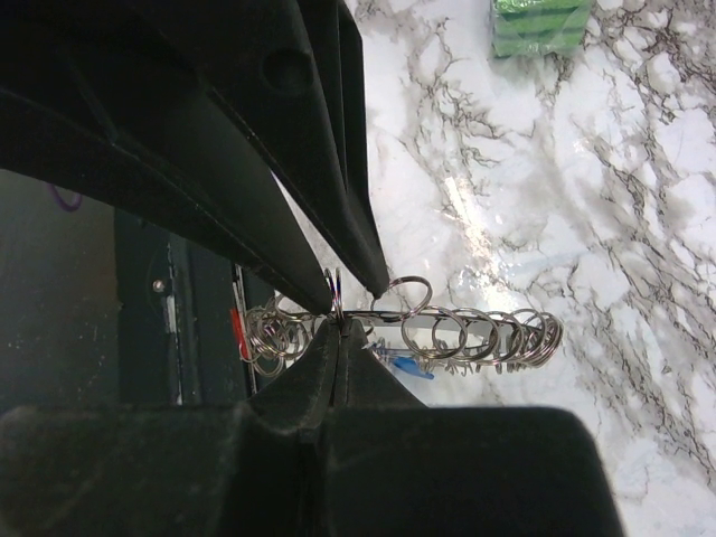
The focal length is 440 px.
Please tell me the depth of the spot at pixel (131, 135) as seen from the camera. I need it in cm. Reply in plain English. Answer: The image puts the spot at pixel (131, 135) at a depth of 7.8 cm.
The spot at pixel (686, 471) from the spot at pixel (567, 208), distance in cm? Reply in plain English. Answer: As the crow flies, the spot at pixel (686, 471) to the spot at pixel (567, 208) is 19.8 cm.
Who is nearer to the camera, the spot at pixel (327, 57) or the spot at pixel (470, 107)? Reply in plain English. Answer: Of the spot at pixel (327, 57) and the spot at pixel (470, 107), the lower depth value goes to the spot at pixel (327, 57).
